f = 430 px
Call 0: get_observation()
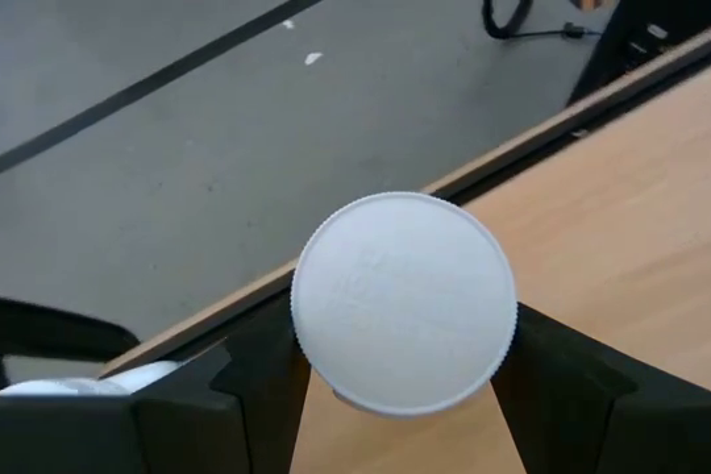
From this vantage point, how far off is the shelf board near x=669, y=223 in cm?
15.6 cm
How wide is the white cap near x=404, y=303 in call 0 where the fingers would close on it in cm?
4.3 cm
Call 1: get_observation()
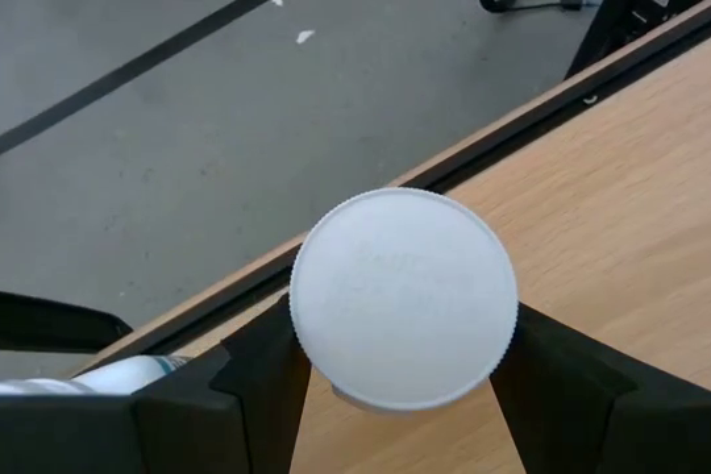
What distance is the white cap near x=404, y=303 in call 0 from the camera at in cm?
8.1 cm
